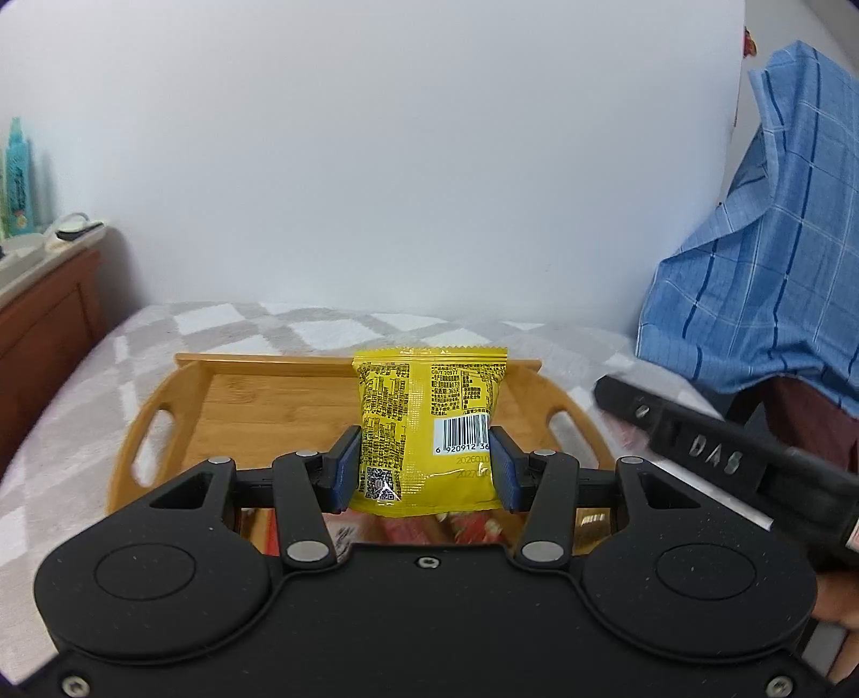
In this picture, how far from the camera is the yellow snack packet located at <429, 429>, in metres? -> 0.136 m
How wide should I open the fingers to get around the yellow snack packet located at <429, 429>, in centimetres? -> 4.5 cm
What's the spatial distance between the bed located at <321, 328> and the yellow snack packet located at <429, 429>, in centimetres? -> 37.9 cm
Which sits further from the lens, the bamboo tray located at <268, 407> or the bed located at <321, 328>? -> the bed
